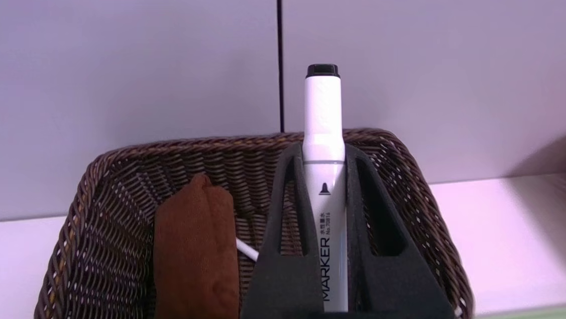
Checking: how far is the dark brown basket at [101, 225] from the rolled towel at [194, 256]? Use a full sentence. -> The dark brown basket at [101, 225] and the rolled towel at [194, 256] sit about 8.4 cm from each other.
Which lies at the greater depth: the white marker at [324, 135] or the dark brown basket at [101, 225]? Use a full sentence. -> Of the white marker at [324, 135] and the dark brown basket at [101, 225], the camera is farther from the dark brown basket.
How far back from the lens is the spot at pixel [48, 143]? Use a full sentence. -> Seen from the camera, the spot at pixel [48, 143] lies at a depth of 30.6 cm.
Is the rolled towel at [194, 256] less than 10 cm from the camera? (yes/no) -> No
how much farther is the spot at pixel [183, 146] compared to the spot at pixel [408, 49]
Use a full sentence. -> The spot at pixel [183, 146] is more remote from the camera than the spot at pixel [408, 49] by 4.6 cm.
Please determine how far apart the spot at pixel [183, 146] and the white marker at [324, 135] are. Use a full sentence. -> The spot at pixel [183, 146] and the white marker at [324, 135] sit about 21.9 cm from each other.
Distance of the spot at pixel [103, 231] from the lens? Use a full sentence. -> Looking through the camera, the spot at pixel [103, 231] is about 28.0 cm away.
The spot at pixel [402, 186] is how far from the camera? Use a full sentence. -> Looking through the camera, the spot at pixel [402, 186] is about 30.2 cm away.
